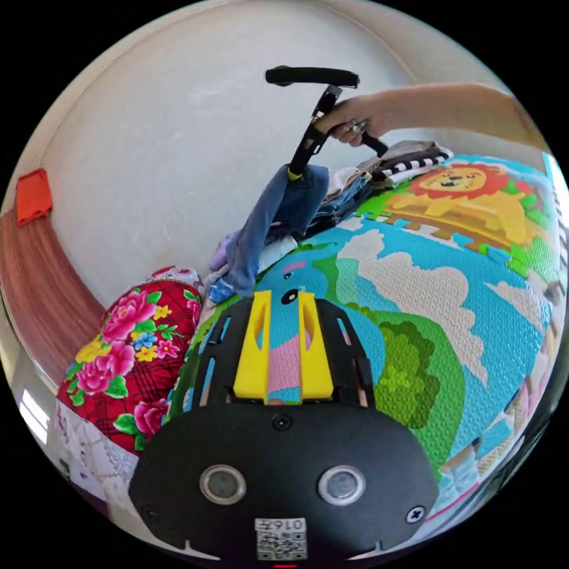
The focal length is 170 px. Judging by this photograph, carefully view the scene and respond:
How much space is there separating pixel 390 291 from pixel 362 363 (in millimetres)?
213

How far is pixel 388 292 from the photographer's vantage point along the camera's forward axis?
0.237 m

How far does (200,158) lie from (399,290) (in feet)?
3.518

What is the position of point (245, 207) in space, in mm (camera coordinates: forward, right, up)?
(856, -230, 463)

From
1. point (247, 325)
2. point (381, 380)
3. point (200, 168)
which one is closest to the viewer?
point (247, 325)

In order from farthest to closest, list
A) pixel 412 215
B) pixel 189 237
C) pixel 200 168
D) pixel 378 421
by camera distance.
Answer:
pixel 189 237
pixel 200 168
pixel 412 215
pixel 378 421

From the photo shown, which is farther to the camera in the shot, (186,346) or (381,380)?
(186,346)

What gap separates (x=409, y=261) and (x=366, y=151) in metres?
1.050

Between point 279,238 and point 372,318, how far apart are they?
47.7 centimetres

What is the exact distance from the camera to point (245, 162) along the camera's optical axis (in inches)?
29.15

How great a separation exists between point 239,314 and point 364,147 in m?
1.270

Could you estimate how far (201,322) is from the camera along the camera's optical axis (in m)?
0.645

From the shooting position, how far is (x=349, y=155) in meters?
0.797

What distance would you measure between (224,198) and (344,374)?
99.4cm

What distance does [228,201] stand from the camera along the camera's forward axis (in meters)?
0.826

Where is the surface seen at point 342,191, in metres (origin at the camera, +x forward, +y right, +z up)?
(0.539, 0.210, 0.366)

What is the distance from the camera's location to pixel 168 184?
0.702 metres

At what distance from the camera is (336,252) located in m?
0.429

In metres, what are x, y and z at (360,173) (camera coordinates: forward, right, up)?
(0.528, 0.289, 0.455)

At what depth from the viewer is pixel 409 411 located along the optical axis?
11.2cm

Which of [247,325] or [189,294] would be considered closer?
[247,325]

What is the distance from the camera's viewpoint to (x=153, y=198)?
2.337ft

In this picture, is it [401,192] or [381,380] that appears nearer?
[381,380]
